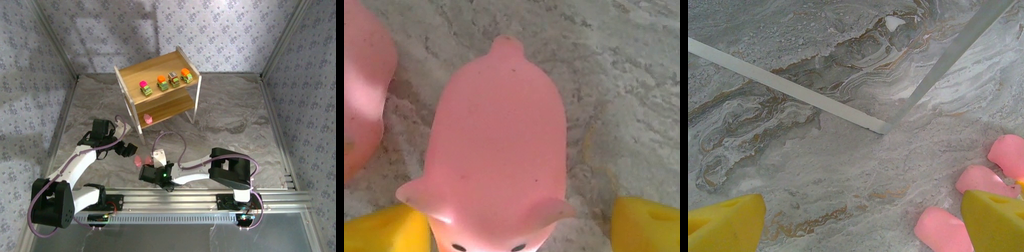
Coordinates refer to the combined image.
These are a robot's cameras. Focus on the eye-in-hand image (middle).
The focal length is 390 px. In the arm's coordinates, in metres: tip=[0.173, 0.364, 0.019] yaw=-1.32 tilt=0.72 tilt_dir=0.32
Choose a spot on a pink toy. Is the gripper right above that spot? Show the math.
Pink toy: pixel (495, 161)
Spot straight below the gripper: (521, 219)
Error right in the image ≈ -0.004 m
Error up in the image ≈ 0.012 m
Image right, in the arm's axes = (cos(yaw), sin(yaw)) = (cos(-1.32), sin(-1.32)) = (0.248, -0.969)
Image up, in the arm's axes = (-sin(yaw), cos(yaw)) = (0.969, 0.248)
Move = error right * image right + error up * image up = -0.004 * (0.248, -0.969) + 0.012 * (0.969, 0.248) = (0.011, 0.007) m
Target = tip + move = (0.173, 0.364) + (0.011, 0.007) = (0.184, 0.371) m
Length of the move = sqrt(0.011^2 + 0.007^2) = 0.013 m
Lined up (within 0.02 m)? 0.013 < 0.02, so yes
